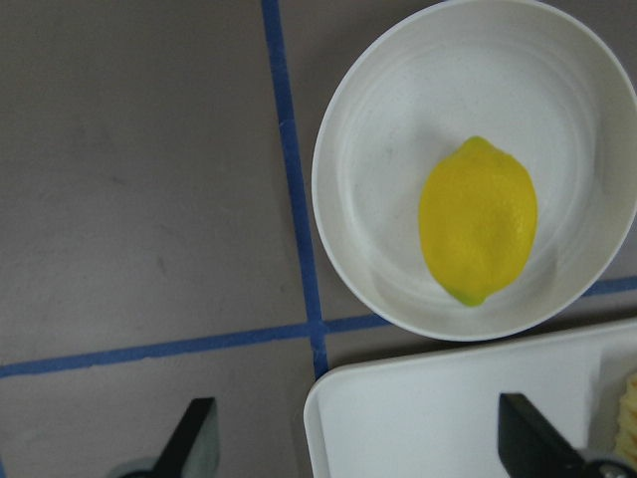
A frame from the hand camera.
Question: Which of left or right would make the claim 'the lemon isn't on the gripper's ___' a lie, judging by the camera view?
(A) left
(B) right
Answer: (B) right

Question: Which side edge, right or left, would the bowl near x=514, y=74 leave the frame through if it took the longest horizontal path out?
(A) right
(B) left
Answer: (B) left

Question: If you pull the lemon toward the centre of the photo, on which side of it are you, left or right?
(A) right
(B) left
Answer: (B) left

